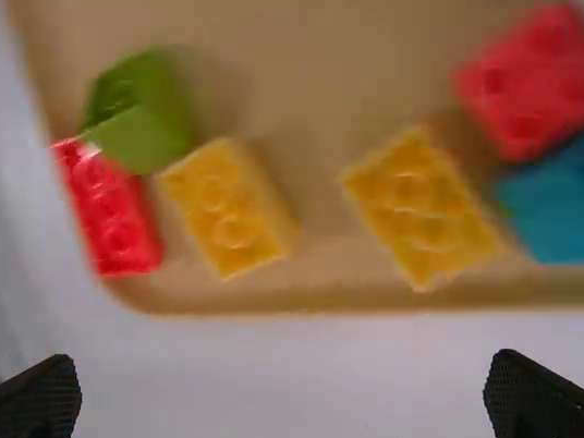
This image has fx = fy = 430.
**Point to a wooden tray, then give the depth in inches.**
x=306, y=21, 6 inches

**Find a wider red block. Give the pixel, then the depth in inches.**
x=537, y=83, 5 inches

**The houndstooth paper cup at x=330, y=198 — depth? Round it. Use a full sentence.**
There isn't a houndstooth paper cup in this view.

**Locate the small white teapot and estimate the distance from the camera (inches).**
I can't answer that: there isn't a small white teapot in the photo.

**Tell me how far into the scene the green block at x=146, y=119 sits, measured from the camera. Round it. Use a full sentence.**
Relative to the camera, the green block at x=146, y=119 sits at a depth of 6 inches.

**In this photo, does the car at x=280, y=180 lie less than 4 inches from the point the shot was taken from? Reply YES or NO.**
No car in view, so I can't say.

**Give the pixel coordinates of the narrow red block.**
x=112, y=215

